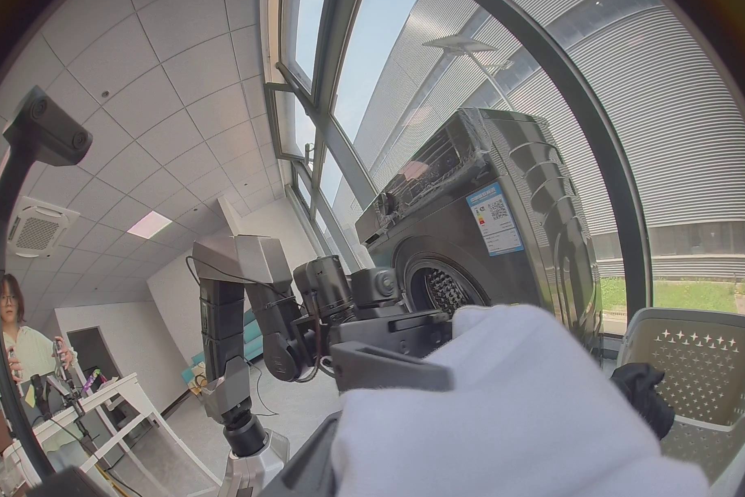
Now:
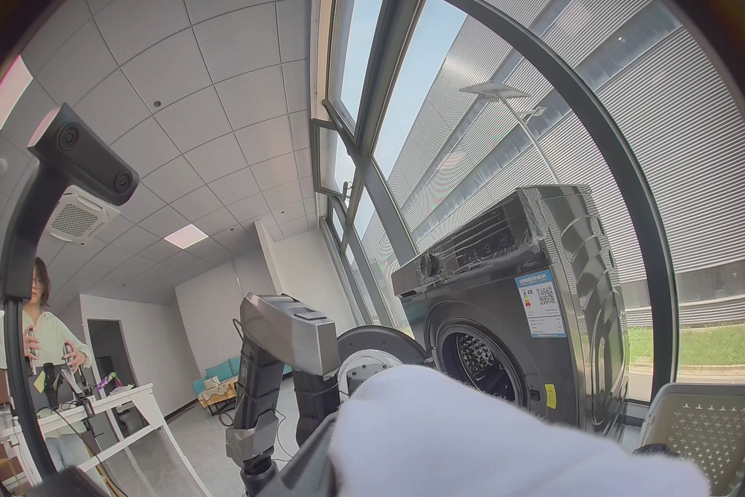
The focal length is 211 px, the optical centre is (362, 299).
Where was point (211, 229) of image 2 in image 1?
[174, 213]
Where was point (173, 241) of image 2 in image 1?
[137, 233]
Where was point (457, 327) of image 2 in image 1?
[421, 262]
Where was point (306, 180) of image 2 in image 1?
[267, 147]
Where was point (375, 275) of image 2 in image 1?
[349, 240]
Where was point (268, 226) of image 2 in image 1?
[232, 201]
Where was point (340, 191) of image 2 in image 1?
[302, 154]
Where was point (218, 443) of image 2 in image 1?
[215, 426]
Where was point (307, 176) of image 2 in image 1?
[267, 143]
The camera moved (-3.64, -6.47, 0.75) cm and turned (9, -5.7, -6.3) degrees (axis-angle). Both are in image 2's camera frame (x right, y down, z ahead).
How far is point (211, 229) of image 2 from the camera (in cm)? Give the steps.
In image 1: (174, 213)
Lens distortion: too large to triangulate
Depth by eye ≈ 317.2 cm
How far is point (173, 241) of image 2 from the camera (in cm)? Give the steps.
In image 1: (137, 233)
Lens distortion: too large to triangulate
Depth by eye ≈ 285.6 cm
